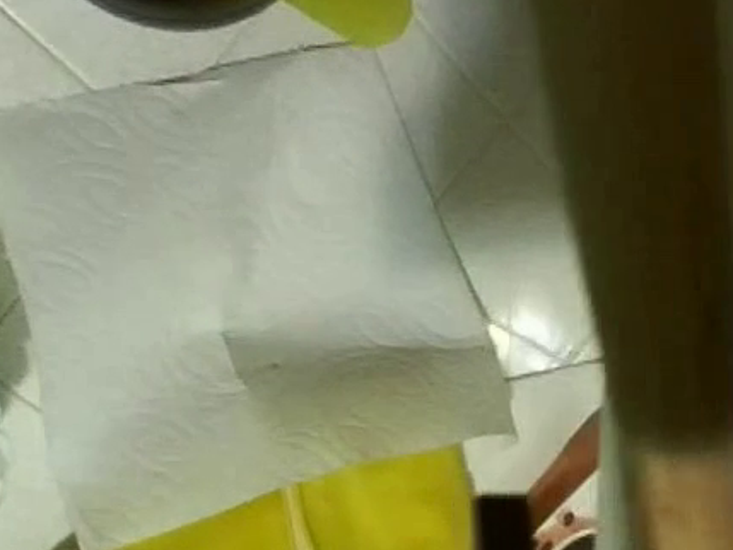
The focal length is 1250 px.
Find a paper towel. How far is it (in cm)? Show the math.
Location: (263, 352)
Endpoints: (30, 336), (437, 217)
Apparent size = √((437 - 30)² + (336 - 217)²) = 424 px
Actual size ≈ 17.7 cm
Distance from the camera = focal length · actual size / apparent size = 1250 · 17.7 / 424 = 52.2 cm
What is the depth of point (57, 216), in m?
0.453
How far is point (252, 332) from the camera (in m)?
0.512
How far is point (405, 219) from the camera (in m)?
0.531
